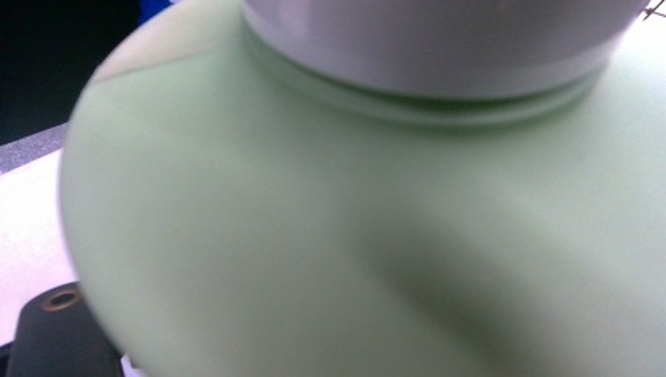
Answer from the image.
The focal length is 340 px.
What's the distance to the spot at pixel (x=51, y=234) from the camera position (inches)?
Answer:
12.1 inches
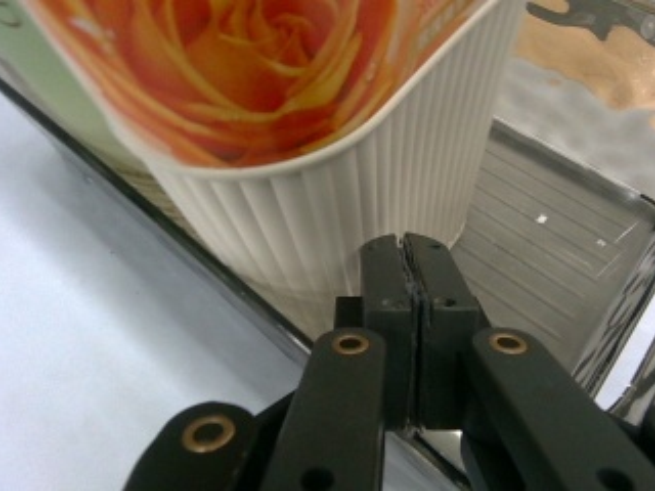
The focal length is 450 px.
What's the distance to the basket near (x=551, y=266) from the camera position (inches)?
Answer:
7.0 inches
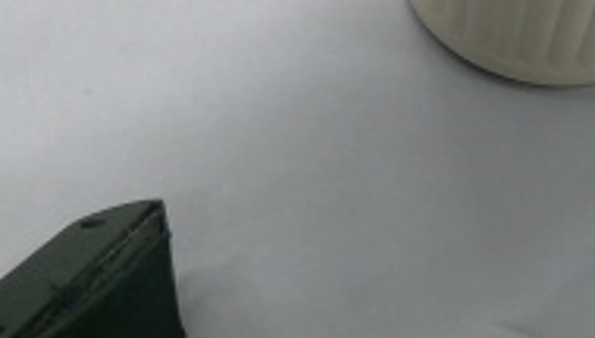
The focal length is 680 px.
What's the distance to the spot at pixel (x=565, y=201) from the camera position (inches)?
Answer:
4.2 inches
